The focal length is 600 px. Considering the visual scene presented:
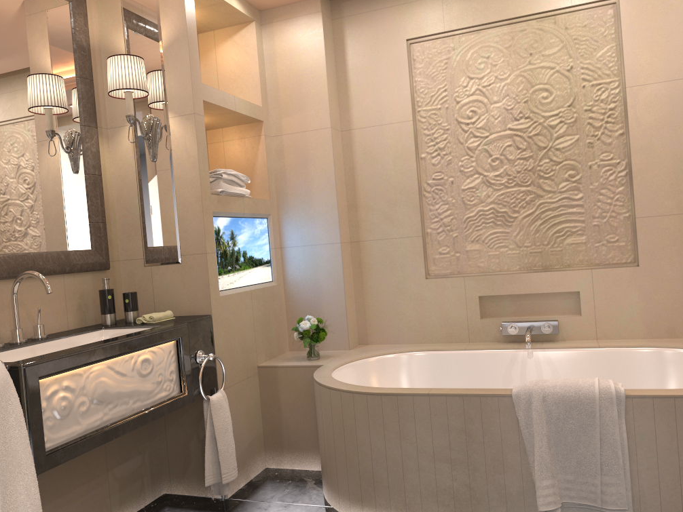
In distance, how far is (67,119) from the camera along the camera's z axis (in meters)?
2.66

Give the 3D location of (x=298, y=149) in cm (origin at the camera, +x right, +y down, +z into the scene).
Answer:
(-24, -60, 340)

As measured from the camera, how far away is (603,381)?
2100mm

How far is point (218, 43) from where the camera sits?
3.46m

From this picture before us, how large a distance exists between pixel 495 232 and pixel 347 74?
48.1 inches

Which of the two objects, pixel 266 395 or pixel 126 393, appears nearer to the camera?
pixel 126 393

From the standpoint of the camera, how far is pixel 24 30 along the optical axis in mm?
2475

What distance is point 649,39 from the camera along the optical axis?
114 inches

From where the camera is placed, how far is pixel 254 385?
10.1ft

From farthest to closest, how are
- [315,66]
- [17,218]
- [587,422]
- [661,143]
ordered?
[315,66] > [661,143] > [17,218] > [587,422]

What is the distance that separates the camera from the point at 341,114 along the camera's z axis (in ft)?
11.4

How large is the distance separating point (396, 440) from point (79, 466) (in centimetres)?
128

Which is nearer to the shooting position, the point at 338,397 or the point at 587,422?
the point at 587,422

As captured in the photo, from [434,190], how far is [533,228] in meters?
0.57

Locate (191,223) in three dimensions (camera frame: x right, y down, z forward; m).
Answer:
(-0.69, -0.15, 2.77)

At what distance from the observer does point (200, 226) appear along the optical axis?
2760 millimetres

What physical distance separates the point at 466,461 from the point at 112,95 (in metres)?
2.16

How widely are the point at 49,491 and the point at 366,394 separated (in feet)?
4.12

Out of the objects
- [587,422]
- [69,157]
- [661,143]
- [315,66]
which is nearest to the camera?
[587,422]

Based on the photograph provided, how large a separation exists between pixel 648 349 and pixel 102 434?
2373 millimetres

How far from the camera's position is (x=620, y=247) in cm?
300

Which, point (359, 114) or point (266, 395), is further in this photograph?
point (359, 114)

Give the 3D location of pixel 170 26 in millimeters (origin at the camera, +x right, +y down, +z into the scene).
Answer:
(-787, -1057, 2768)
